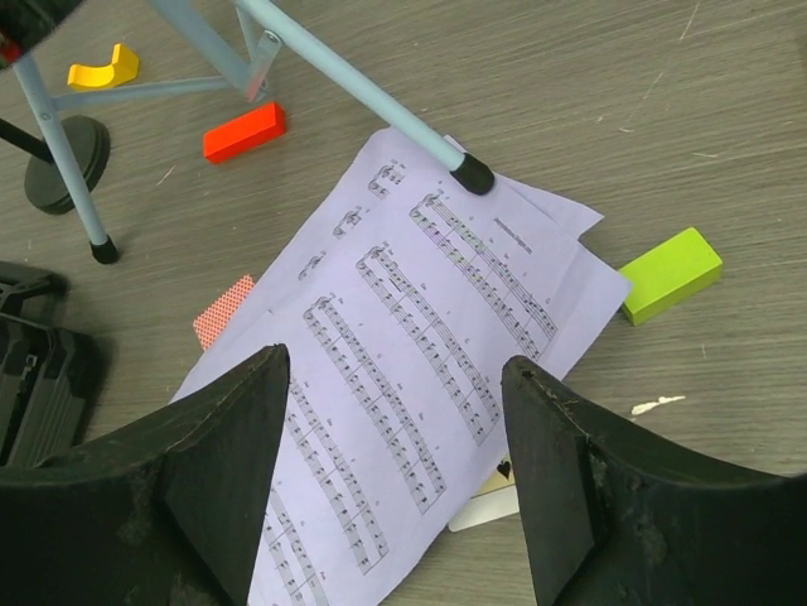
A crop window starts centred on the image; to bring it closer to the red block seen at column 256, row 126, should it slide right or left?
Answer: Left
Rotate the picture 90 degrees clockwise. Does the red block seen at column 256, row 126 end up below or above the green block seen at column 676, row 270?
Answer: Above
